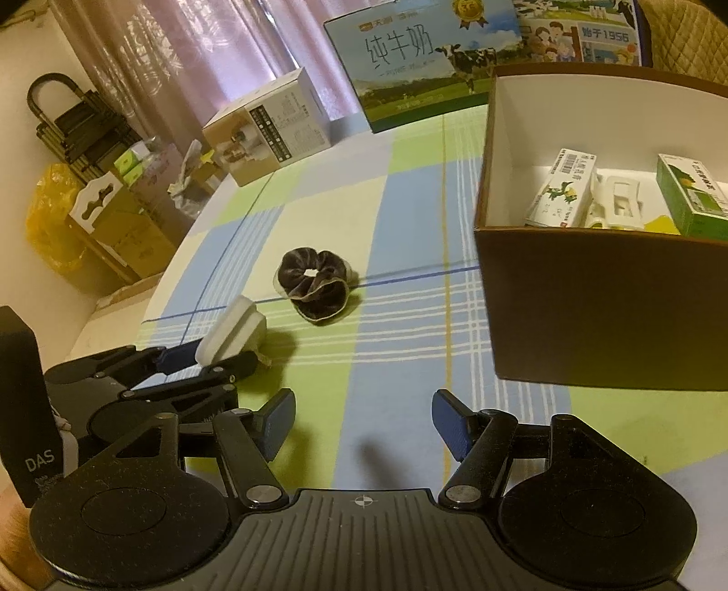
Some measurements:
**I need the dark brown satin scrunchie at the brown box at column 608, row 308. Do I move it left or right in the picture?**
Right

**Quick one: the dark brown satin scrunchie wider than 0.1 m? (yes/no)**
No

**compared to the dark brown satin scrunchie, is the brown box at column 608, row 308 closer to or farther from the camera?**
Closer

